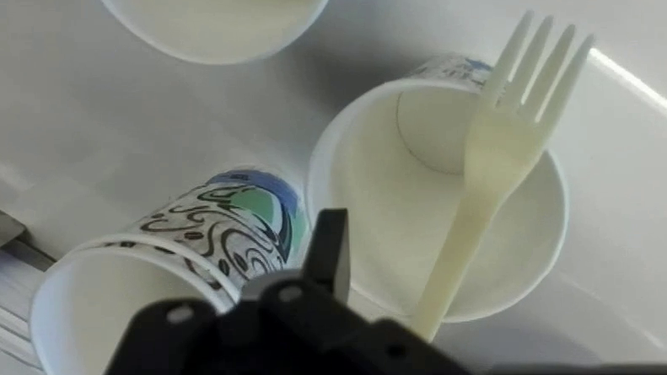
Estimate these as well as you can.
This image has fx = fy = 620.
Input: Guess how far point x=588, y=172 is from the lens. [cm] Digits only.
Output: 30
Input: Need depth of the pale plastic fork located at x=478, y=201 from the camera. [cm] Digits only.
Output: 18
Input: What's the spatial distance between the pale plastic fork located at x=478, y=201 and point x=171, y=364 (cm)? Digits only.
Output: 11
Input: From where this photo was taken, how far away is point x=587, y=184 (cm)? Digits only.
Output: 30
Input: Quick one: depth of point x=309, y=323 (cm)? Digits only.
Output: 11
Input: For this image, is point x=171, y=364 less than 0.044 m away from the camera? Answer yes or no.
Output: no
